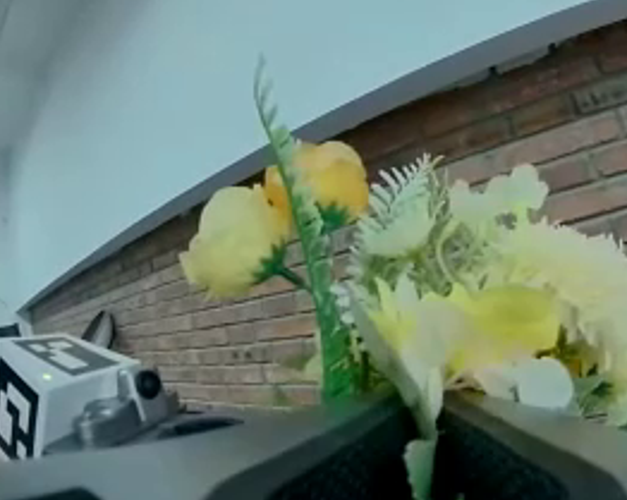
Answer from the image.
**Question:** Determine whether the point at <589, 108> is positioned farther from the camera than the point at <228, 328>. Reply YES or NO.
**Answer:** NO

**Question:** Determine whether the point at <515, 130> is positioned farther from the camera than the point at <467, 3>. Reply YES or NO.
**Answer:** YES

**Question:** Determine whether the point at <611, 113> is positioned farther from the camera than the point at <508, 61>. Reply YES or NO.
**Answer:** NO

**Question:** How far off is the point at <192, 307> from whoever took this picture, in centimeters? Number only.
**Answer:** 125.9

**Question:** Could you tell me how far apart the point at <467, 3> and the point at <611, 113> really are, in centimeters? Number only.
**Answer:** 31.5

